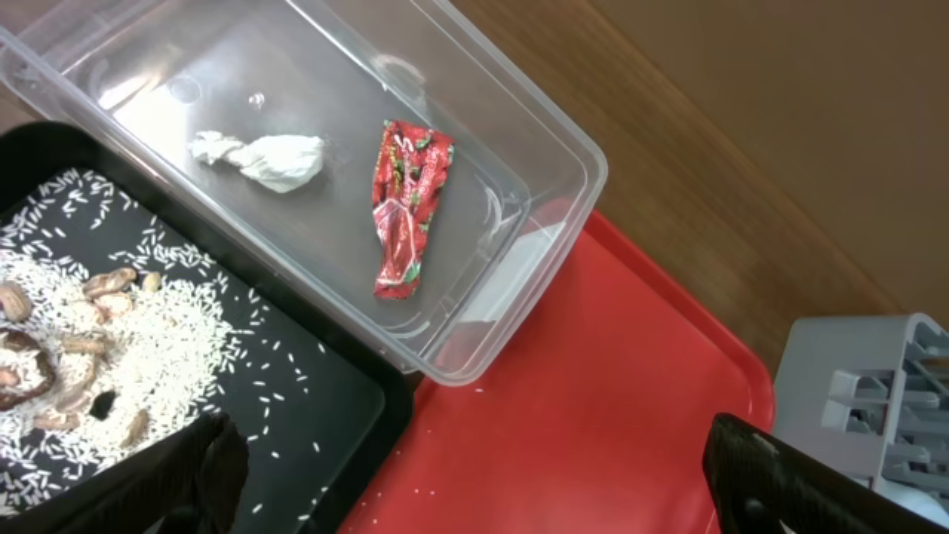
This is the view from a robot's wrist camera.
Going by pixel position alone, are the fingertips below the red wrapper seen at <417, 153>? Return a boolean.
True
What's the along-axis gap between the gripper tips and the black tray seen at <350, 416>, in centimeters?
17.2 cm
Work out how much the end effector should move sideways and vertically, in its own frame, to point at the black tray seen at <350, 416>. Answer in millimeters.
Left: 82 mm, then down: 156 mm
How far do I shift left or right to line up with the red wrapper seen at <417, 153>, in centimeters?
Left: 4.4 cm
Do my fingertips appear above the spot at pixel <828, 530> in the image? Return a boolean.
True
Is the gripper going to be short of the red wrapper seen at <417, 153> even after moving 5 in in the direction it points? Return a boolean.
True
